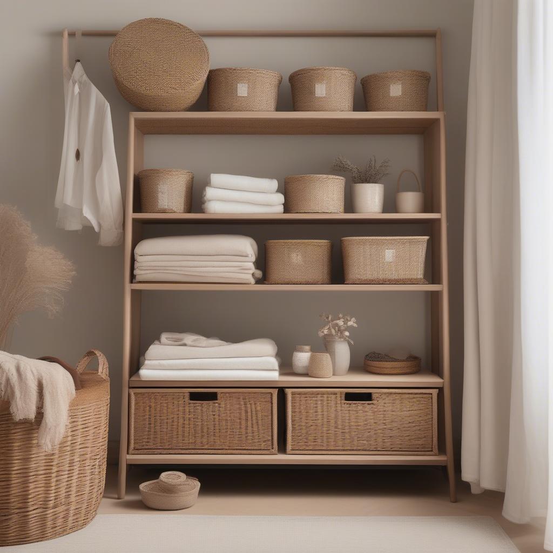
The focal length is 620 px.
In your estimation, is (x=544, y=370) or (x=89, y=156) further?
(x=89, y=156)

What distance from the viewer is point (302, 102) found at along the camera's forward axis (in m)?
2.73

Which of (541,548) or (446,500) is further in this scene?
(446,500)

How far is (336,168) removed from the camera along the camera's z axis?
112 inches

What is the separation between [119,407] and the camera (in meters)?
2.99

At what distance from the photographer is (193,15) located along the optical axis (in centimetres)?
304

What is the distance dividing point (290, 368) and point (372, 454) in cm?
54

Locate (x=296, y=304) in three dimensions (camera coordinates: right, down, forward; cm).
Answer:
(10, 14, 301)

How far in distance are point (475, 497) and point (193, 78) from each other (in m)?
2.15

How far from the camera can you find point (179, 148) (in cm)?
303

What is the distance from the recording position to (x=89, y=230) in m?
3.03

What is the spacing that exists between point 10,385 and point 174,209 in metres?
1.05

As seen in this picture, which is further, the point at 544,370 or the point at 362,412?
the point at 362,412

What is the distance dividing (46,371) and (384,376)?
139 cm

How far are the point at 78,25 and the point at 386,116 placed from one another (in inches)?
62.4

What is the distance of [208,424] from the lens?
2.59 meters

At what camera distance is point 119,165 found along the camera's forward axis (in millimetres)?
3027

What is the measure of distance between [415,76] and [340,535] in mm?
1904

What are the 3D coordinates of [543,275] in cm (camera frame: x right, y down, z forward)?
(89, 0, 206)

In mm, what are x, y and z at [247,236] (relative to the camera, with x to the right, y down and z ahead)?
(-140, -195, 3012)

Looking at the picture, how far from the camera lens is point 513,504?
6.98 feet
